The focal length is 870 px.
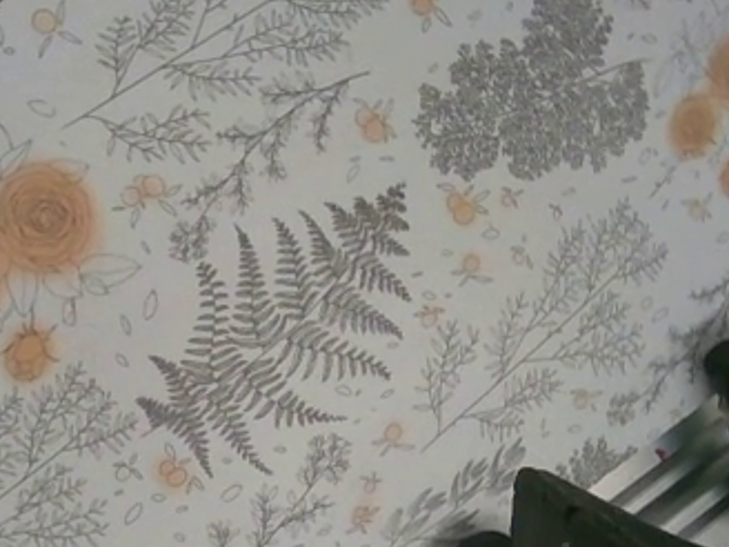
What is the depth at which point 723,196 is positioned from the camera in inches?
19.59

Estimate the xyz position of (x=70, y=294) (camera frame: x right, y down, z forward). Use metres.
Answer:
(-0.122, 0.008, 0.351)

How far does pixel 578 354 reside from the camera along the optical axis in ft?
1.51

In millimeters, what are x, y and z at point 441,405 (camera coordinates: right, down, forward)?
(36, 65, 428)

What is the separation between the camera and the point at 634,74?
1.543 feet

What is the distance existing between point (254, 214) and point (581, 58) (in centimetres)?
18.4

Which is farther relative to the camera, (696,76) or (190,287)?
(696,76)

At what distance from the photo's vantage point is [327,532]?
0.40m

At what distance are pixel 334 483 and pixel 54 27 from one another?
0.765ft

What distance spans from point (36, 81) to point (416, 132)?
0.17 meters

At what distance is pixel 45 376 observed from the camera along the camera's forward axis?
1.136ft

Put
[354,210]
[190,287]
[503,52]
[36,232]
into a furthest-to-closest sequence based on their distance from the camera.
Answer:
[503,52] > [354,210] > [190,287] > [36,232]

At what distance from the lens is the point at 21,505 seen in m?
0.34

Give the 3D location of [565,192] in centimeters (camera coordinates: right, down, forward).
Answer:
(9.7, -3.8, 45.5)

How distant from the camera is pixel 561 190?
0.45 m

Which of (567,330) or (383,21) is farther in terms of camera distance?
(567,330)

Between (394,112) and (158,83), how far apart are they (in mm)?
109

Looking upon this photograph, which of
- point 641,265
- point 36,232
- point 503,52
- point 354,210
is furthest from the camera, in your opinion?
point 641,265

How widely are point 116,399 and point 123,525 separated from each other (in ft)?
0.18

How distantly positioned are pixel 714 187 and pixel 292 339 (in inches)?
9.75

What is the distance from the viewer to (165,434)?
0.37 m

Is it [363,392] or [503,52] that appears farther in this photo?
[503,52]

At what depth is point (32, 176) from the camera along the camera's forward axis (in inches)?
13.54
